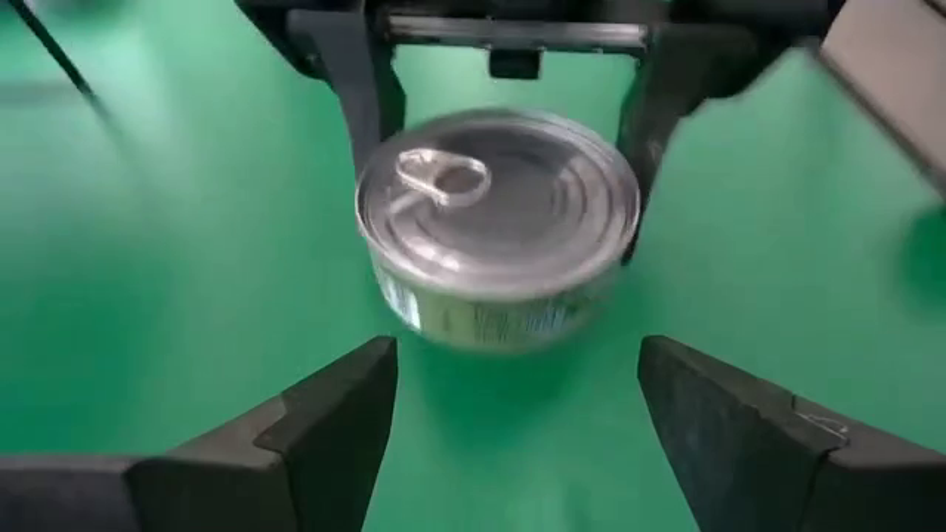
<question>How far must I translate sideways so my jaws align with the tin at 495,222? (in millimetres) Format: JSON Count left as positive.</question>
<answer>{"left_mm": 5}</answer>
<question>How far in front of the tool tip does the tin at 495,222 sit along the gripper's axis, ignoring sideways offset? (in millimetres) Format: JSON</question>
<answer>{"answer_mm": 36}</answer>
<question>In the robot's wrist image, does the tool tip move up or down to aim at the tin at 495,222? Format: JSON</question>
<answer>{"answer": "up"}</answer>
